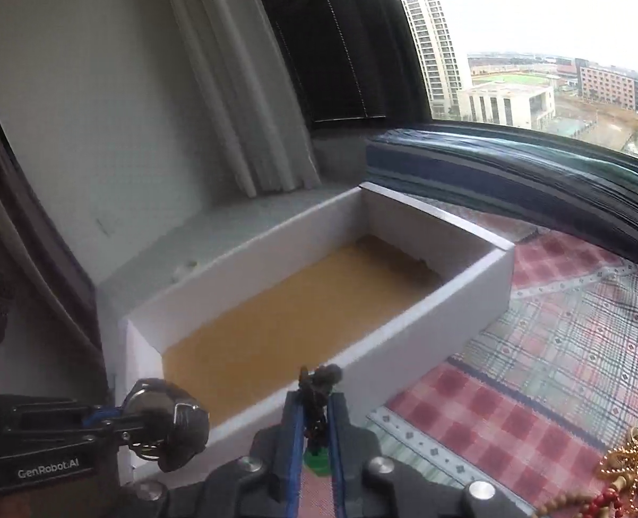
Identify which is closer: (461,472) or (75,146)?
(461,472)

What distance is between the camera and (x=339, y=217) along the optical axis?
55.4 centimetres

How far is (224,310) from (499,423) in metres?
0.44

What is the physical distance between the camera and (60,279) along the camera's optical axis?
723 mm

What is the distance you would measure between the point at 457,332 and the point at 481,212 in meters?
0.31

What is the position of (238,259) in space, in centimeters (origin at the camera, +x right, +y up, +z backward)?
(-12.5, 0.1, -50.0)

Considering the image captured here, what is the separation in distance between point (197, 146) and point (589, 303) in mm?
1114

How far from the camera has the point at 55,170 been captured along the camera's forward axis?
0.74 metres

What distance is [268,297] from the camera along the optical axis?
1.724ft

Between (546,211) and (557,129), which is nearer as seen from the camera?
(546,211)

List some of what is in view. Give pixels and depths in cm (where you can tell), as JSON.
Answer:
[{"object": "white box", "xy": [425, 328], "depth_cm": 29.3}, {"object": "window sill", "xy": [531, 175]}, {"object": "green pendant", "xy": [316, 458]}]

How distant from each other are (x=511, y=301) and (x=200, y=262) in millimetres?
652

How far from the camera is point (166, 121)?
0.92 m

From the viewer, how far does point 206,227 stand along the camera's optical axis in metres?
0.92

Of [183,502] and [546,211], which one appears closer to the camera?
[183,502]

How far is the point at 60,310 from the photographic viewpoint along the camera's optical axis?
69.0 centimetres

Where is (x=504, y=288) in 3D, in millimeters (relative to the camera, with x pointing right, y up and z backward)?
(219, -27, -341)

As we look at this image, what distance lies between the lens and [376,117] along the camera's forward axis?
859 millimetres
